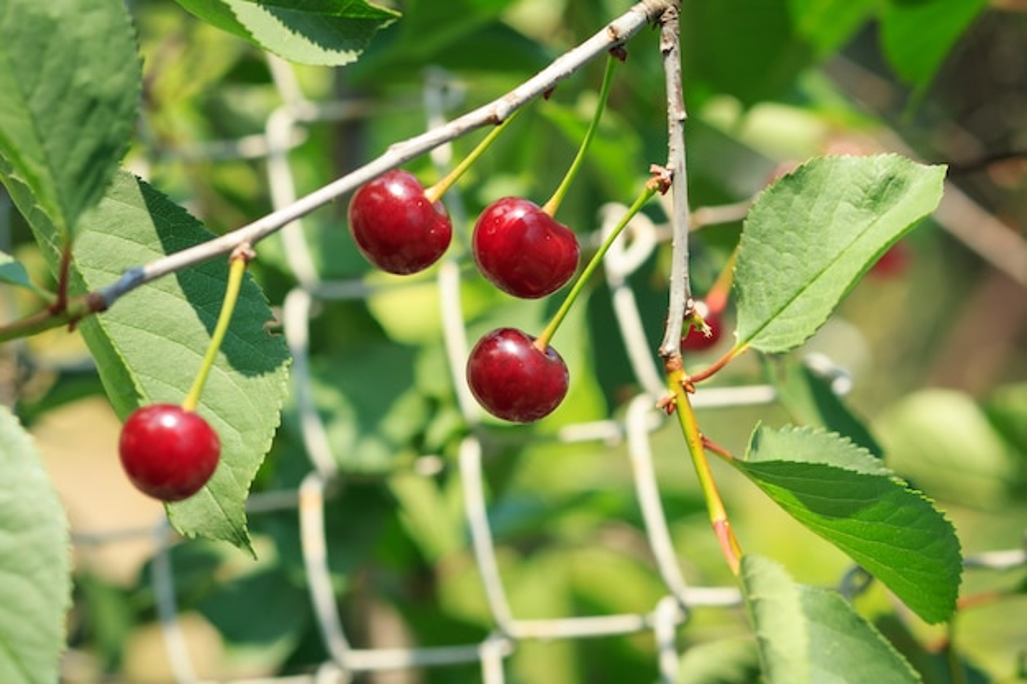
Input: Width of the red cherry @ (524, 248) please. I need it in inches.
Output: About 0.8 in.
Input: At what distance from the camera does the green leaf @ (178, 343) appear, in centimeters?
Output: About 36.9 cm.
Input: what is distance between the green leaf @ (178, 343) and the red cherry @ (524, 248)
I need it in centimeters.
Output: About 6.4 cm.
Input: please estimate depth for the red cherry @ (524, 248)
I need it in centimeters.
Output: About 36.8 cm.
